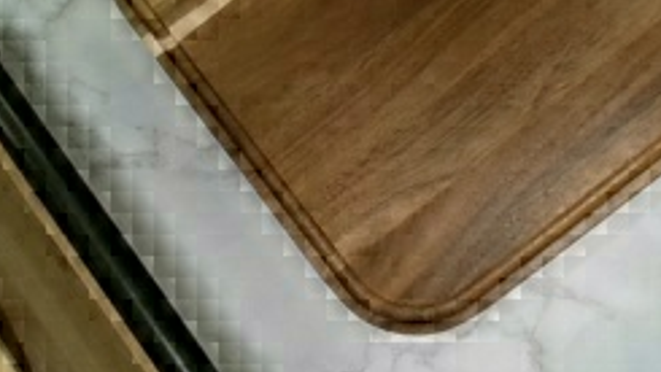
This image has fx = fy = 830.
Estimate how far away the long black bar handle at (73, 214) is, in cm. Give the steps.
Physical span ≈ 1.9 cm
Endpoints: (60, 224), (95, 200)
Span in the image = √((95 − 60)² + (224 − 200)²) = 42 px
Distance = focal length × physical span / span in the image = 830 × 1.9 / 42 = 37.5 cm
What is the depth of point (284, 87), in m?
0.464
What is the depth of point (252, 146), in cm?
46.5
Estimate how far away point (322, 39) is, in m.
0.464
